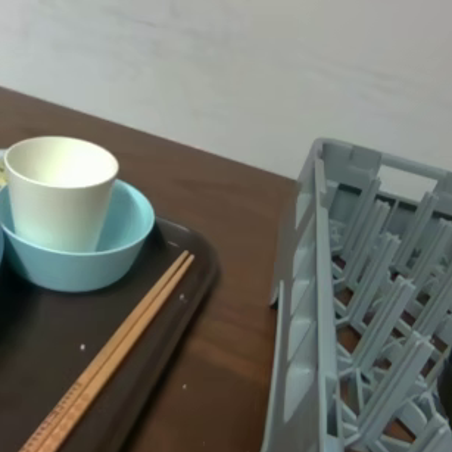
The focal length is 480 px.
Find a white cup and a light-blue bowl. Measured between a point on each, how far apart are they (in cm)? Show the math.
White cup: pixel (61, 167), depth ~ 34.9 cm
Light-blue bowl: pixel (58, 270), depth ~ 33.0 cm
Difference across the image ~ 7.3 cm
Depth difference = 34.9 - 33.0 = 1.9 cm
Straight-line distance = sqrt(difference across the image**2 + depth difference**2) = sqrt(7.3**2 + 1.9**2) = 7.5 cm
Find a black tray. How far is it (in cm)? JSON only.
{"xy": [41, 332], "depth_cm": 31.0}
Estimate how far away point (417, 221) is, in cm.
48.2
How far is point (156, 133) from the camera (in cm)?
64.8
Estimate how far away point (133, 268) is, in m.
0.387
